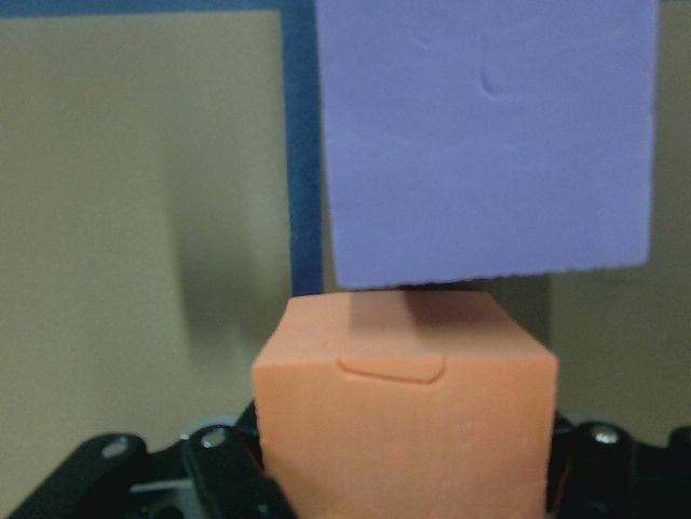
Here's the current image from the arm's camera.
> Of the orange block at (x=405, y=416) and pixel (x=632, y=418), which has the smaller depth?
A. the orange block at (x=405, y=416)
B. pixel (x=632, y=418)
A
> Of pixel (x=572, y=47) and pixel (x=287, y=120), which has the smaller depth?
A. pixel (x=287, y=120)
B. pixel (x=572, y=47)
B
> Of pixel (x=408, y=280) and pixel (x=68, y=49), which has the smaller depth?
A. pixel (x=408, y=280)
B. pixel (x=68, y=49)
A
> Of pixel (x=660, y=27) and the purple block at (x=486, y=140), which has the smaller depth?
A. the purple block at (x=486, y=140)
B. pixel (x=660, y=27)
A
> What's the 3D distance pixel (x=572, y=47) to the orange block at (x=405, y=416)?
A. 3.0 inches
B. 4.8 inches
A
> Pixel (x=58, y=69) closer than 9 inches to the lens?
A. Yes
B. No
A
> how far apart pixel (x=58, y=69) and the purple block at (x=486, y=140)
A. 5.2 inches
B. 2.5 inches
A
